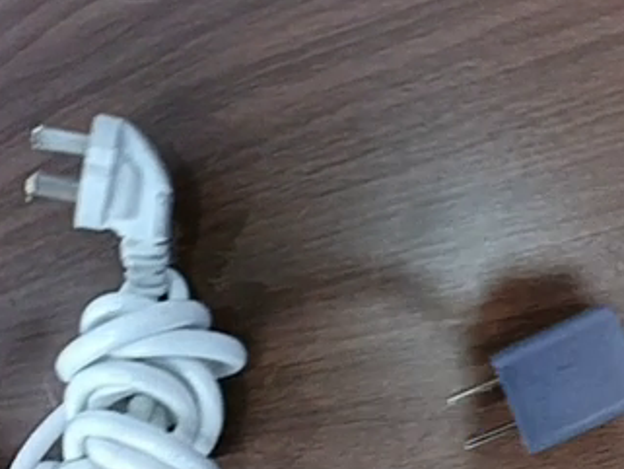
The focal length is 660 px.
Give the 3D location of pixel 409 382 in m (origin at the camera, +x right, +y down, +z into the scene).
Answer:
(0.029, 0.043, 0.190)

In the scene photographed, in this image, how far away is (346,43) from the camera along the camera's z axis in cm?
20.8

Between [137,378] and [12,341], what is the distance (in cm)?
9.2

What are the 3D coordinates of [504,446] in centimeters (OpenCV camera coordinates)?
(5.6, 6.1, 18.0)

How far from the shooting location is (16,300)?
0.235 metres

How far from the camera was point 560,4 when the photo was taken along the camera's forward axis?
0.189 meters

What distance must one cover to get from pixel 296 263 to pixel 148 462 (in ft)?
0.247

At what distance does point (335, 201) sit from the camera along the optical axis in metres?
0.203

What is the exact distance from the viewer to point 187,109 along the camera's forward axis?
222 millimetres

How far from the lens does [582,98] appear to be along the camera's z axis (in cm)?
18.5

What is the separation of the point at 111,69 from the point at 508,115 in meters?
0.143

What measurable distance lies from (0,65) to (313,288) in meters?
0.167

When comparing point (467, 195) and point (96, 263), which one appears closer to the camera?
point (467, 195)

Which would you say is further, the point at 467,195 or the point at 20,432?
the point at 20,432

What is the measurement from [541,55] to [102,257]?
6.38 inches

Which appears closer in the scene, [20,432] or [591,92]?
[591,92]

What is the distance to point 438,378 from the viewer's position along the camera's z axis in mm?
188

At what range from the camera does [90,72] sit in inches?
9.33

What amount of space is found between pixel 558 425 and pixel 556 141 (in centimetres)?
8.3

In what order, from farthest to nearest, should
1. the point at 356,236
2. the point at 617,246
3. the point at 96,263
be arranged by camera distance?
the point at 96,263 → the point at 356,236 → the point at 617,246

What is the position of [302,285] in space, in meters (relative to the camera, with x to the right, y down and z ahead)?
(-0.003, 0.016, 0.203)

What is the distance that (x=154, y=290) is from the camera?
199 millimetres

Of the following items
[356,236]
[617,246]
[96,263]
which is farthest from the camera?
[96,263]
